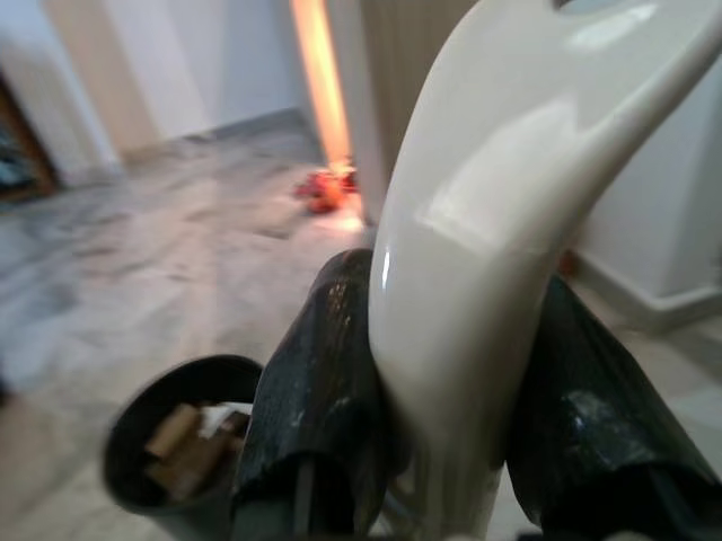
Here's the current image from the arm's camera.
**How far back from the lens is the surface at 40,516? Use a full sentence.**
The surface at 40,516 has a depth from the camera of 35.2 in.

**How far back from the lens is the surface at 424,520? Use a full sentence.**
The surface at 424,520 has a depth from the camera of 2.7 in.

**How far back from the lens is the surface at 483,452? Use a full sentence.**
The surface at 483,452 has a depth from the camera of 2.5 in.

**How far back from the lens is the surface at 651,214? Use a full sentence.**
The surface at 651,214 has a depth from the camera of 35.2 in.

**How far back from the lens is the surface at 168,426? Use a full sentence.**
The surface at 168,426 has a depth from the camera of 32.2 in.

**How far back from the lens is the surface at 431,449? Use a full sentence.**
The surface at 431,449 has a depth from the camera of 2.4 in.

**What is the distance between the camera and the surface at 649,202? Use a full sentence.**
Measured from the camera, the surface at 649,202 is 35.1 in away.

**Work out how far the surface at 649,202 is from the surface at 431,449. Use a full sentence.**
The segment joining the surface at 649,202 and the surface at 431,449 has a length of 39.7 in.

